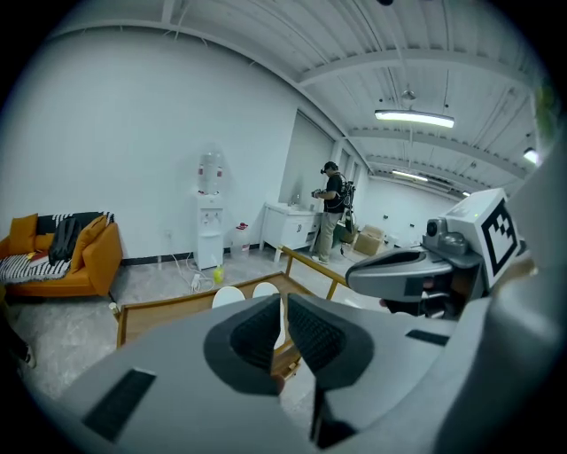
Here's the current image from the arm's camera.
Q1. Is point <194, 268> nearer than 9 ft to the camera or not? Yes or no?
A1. Yes.

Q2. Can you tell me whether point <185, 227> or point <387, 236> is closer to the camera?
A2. Point <185, 227>.

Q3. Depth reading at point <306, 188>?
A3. 8.7 ft.

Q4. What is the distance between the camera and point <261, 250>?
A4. 7.1 ft.

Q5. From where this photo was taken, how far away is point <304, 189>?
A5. 8.6 ft.

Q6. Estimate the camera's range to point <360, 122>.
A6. 7.1 ft.

